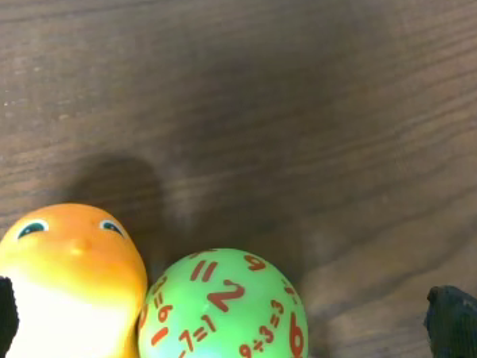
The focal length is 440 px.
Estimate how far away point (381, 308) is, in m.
0.208
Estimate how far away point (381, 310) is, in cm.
20.7
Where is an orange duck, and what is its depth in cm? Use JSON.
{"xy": [70, 300], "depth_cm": 15.1}
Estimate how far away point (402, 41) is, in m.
0.241
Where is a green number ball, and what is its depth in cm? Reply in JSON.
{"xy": [222, 327], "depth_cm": 14.6}
